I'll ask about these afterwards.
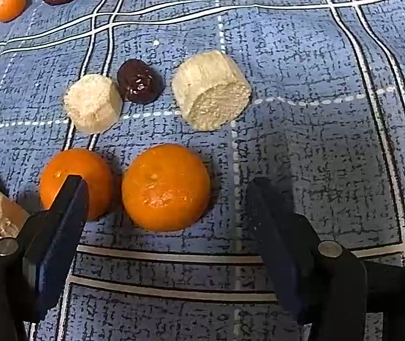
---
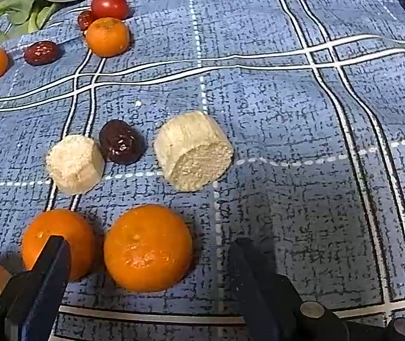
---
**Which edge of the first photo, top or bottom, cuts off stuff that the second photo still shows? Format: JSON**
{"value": "top"}

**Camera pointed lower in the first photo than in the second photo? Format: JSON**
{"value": "yes"}

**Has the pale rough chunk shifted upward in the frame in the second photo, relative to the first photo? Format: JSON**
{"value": "no"}

